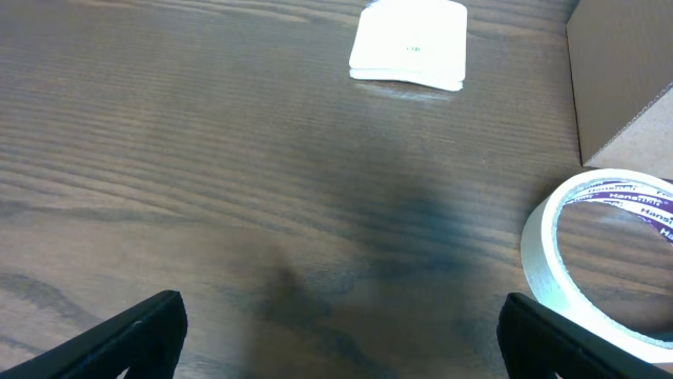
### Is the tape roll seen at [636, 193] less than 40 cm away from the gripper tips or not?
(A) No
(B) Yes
B

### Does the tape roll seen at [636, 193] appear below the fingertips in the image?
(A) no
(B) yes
A

